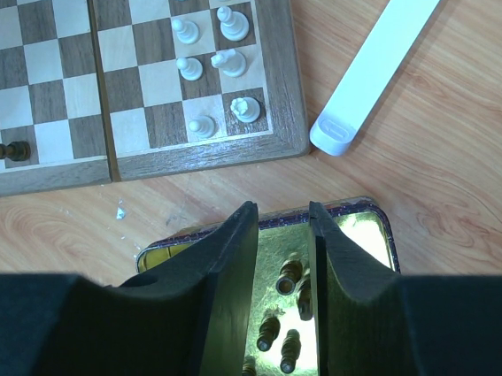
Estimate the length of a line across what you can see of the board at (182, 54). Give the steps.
Real size: about 14.5 cm
Edges: (102, 66), (294, 39)
Apparent size = sqrt((294 - 102)^2 + (66 - 39)^2) = 194 px
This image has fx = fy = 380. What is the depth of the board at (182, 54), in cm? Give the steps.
Distance = focal length * real size / apparent size = 380 * 14.5 / 194 = 28.4 cm
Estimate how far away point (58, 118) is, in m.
0.288
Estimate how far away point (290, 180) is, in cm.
29.5
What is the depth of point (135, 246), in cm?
31.3
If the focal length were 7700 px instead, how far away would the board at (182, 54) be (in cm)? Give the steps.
Distance = focal length * real size / apparent size = 7700 * 14.5 / 194 = 575.5 cm
